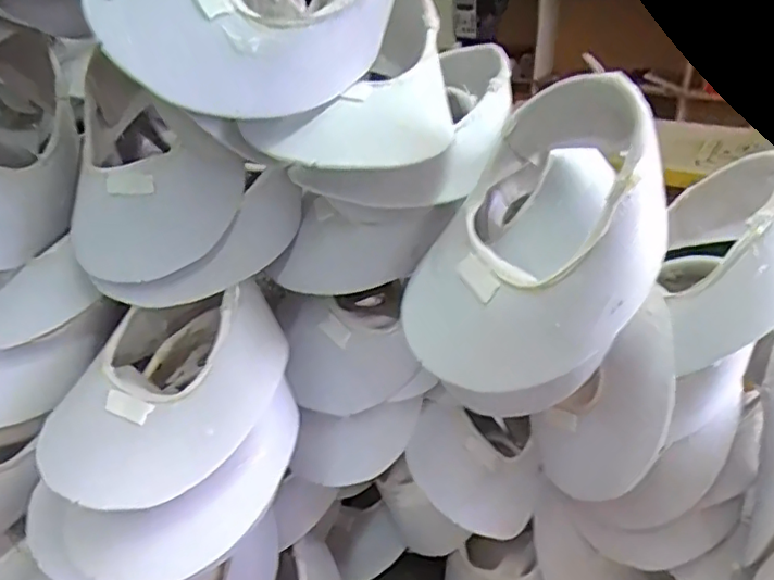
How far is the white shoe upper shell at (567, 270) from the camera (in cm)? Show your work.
Endpoints: (630, 79), (441, 380)
Real size ≈ 17.5 cm
Apparent size = √((630 − 441)² + (380 − 79)²) = 355 px
Focal length ≈ 630 px
Distance from the camera = focal length × real size ÷ apparent size = 630 × 17.5 ÷ 355 = 31.1 cm
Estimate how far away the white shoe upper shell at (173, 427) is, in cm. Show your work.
Endpoints: (253, 281), (83, 506)
Real size ≈ 15.5 cm
Apparent size = √((253 − 83)² + (506 − 281)²) = 282 px
Distance from the camera = focal length × real size ÷ apparent size = 630 × 15.5 ÷ 282 = 34.6 cm
